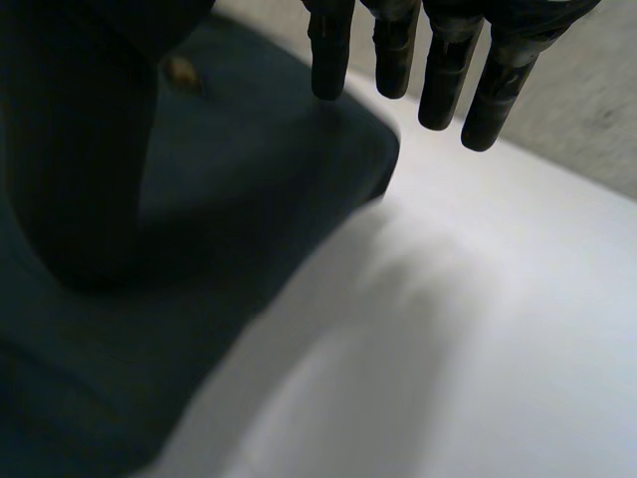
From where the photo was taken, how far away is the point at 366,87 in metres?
0.632

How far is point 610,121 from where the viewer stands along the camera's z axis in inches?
18.36

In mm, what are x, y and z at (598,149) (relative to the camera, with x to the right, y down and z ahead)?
(352, -107, 482)

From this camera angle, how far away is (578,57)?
468 mm

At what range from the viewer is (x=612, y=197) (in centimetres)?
47.4

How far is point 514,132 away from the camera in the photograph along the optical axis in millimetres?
538

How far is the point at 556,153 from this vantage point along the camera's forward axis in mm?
512

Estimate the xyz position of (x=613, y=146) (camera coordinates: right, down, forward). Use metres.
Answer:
(0.363, -0.108, 0.471)

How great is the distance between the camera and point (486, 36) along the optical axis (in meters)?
0.523

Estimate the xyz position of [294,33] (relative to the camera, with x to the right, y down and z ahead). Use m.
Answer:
(-0.039, -0.378, 0.729)

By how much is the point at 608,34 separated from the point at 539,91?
8.5 centimetres

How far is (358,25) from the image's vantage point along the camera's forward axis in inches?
25.20

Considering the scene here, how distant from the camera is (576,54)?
468 mm
